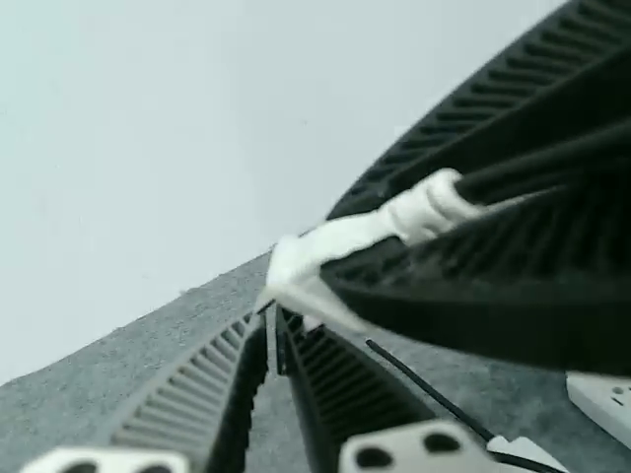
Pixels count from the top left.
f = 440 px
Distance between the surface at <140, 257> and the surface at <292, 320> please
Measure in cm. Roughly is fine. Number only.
40
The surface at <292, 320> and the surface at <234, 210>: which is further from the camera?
surface at <234, 210>
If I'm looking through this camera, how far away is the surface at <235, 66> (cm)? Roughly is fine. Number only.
47
